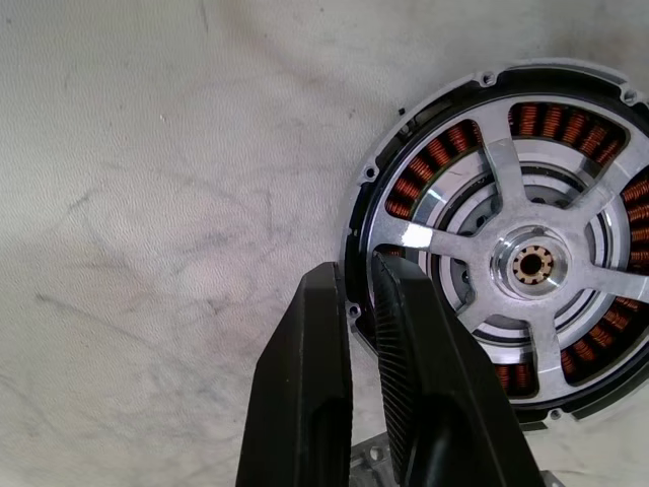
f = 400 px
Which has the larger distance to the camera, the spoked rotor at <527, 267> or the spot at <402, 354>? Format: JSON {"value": "spoked rotor at <527, 267>"}
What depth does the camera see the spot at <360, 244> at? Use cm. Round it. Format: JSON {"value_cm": 11}
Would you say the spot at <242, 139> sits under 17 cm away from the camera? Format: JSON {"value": true}
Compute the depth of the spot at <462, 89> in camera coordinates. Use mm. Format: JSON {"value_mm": 109}
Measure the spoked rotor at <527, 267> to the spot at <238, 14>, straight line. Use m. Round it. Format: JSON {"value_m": 0.11}
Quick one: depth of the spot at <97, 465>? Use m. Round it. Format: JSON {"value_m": 0.15}
